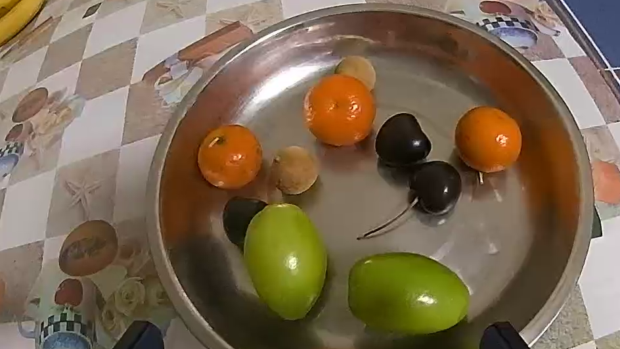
Of the green oval fruit at column 406, row 294 and the steel bowl at column 515, row 237, which object has the smaller physical size? Answer: the green oval fruit
To get the steel bowl at column 515, row 237 onto the green oval fruit at column 406, row 294, is the required image direction down or up? Answer: down
Left or right: which way does the green oval fruit at column 406, row 294 travel to reach the steel bowl at column 515, row 237 in this shot? Answer: right
